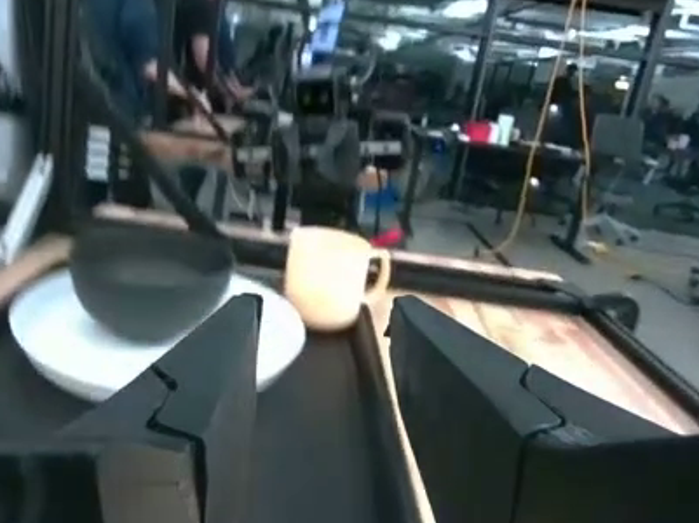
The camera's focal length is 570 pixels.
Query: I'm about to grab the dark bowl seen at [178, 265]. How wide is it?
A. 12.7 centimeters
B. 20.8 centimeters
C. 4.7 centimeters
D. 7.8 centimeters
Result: A
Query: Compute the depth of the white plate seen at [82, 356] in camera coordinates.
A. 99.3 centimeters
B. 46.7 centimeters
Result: B
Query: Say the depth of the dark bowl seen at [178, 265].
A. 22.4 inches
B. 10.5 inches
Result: A
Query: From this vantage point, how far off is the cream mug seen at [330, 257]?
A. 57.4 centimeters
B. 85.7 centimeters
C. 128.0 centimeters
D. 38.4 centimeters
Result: A
